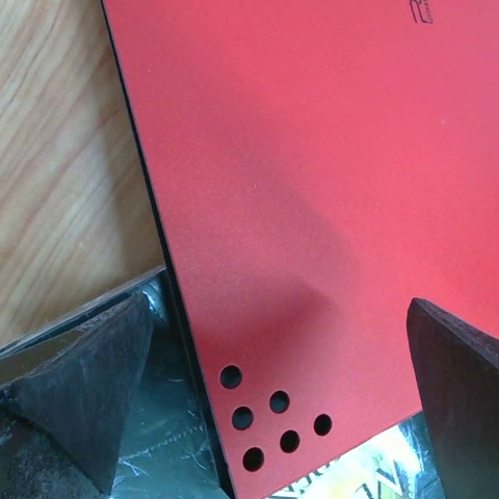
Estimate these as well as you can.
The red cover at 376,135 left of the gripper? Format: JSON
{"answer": false}
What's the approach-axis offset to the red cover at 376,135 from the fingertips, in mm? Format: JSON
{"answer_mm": 83}
